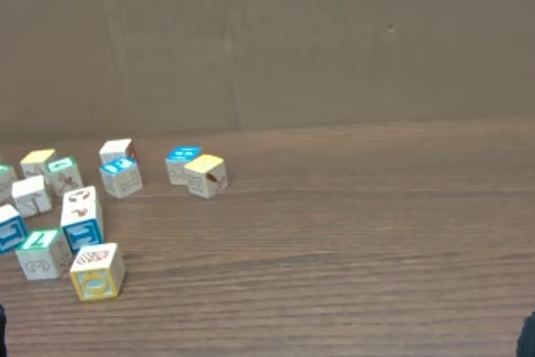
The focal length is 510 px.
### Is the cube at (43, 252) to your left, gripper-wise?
Yes.

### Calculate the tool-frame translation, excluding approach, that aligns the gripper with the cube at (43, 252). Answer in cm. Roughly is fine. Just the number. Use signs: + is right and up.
-19, -18

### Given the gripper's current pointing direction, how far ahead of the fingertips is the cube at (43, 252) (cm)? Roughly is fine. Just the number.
26

